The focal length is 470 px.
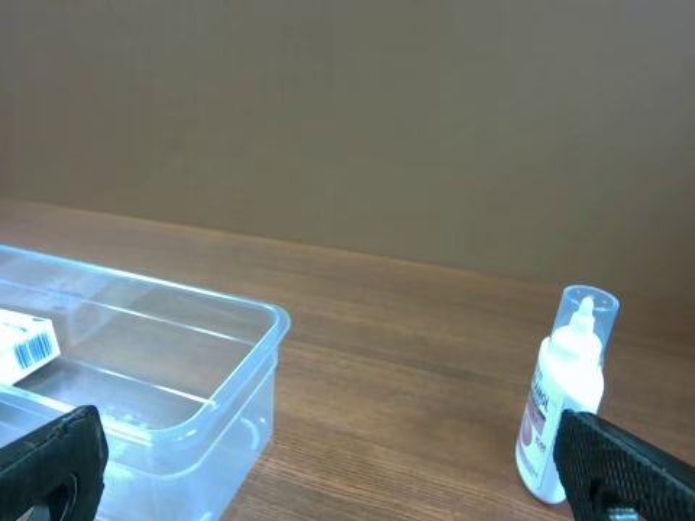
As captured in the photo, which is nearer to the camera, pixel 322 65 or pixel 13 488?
pixel 13 488

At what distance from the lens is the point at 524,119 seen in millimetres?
536

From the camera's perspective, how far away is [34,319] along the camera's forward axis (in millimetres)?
388

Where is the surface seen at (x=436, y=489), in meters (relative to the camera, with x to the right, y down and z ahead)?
(0.059, 0.151, 0.308)

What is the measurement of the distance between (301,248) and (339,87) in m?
0.222

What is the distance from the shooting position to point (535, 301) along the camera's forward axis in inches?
21.88

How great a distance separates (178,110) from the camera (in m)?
0.655

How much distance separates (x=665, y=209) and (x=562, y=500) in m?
0.384

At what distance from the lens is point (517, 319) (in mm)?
518

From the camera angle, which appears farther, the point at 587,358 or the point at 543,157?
the point at 543,157

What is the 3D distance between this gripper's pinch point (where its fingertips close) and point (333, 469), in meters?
0.250

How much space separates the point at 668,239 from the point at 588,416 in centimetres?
56.5

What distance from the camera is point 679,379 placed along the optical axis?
431 millimetres

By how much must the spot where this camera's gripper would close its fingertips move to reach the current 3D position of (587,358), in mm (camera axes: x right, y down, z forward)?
(138, 21, 173)

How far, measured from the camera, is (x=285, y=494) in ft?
0.982

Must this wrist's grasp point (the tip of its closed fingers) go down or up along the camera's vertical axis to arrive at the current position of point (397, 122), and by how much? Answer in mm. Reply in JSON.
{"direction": "up", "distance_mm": 205}

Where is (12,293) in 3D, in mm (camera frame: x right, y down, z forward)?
(-282, 27, 389)

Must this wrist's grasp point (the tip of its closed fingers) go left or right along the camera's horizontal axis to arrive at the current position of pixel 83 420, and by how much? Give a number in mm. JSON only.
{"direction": "left", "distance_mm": 48}

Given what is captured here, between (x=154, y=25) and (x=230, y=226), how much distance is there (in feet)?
0.945

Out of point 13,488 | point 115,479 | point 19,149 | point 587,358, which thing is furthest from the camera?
point 19,149

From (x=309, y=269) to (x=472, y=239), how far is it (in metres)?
0.215

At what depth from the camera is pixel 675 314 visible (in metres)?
0.542

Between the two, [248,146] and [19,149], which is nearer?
[248,146]

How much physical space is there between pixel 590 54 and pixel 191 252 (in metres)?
0.530

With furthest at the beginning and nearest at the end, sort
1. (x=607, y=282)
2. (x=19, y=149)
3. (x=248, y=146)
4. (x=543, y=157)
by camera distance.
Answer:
(x=19, y=149), (x=248, y=146), (x=607, y=282), (x=543, y=157)

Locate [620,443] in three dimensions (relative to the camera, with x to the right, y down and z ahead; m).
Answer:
(0.045, 0.030, 0.077)

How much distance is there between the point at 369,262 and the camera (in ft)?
2.073
